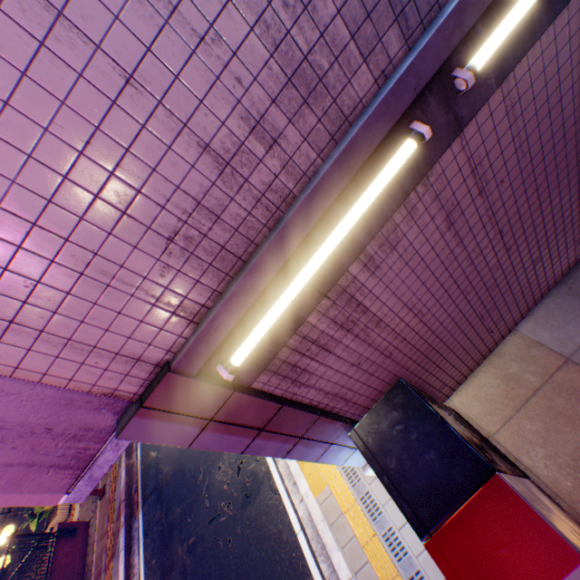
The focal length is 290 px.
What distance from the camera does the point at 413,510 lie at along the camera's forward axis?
2645 millimetres

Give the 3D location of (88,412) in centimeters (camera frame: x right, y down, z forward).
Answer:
(-142, 87, 205)

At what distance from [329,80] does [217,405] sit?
7.84ft

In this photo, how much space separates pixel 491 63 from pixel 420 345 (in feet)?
8.92

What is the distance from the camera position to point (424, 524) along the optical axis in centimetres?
255

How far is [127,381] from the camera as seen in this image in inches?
79.4

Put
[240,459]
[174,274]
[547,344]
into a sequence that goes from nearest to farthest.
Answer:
[174,274], [547,344], [240,459]

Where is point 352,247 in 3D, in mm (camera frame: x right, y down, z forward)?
(502, -336, 2311)

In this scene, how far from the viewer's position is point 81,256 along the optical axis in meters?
1.54

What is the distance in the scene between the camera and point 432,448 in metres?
2.76

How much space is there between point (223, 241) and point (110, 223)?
614mm

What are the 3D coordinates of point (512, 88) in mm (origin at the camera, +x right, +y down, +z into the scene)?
(1746, -1582, 2275)

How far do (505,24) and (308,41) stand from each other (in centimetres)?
143

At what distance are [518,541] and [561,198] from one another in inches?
137

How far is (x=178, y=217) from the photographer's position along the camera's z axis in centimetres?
166

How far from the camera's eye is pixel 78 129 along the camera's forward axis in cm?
131

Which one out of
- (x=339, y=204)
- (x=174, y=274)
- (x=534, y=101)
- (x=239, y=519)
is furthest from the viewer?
(x=239, y=519)

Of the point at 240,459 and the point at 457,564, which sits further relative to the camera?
the point at 240,459

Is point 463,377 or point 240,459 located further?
point 240,459

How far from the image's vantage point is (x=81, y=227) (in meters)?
1.49

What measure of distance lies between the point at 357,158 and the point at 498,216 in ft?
6.71

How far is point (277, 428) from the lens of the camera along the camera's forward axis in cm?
285

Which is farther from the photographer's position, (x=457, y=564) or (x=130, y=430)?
(x=457, y=564)
